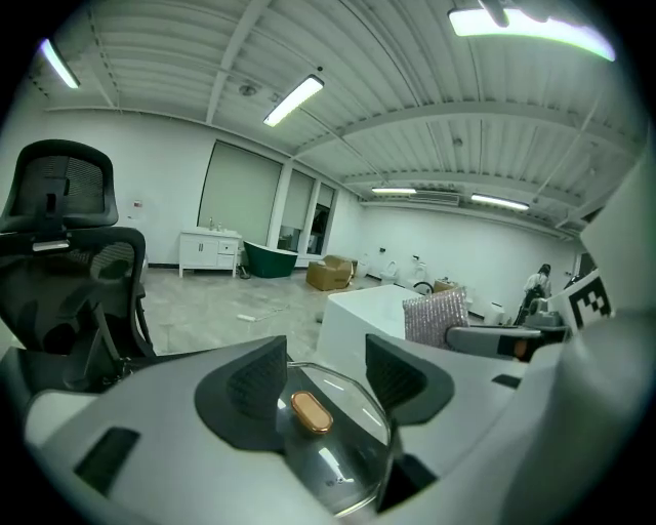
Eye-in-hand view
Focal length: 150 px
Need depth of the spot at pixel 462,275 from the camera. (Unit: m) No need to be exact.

The z-distance from the camera to the spot at pixel 462,275 is 3.2 metres.

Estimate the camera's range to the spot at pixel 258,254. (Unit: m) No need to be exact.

From where the picture was taken, the spot at pixel 258,254 is about 2.8 metres away.

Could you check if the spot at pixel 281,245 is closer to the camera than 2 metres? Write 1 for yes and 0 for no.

0

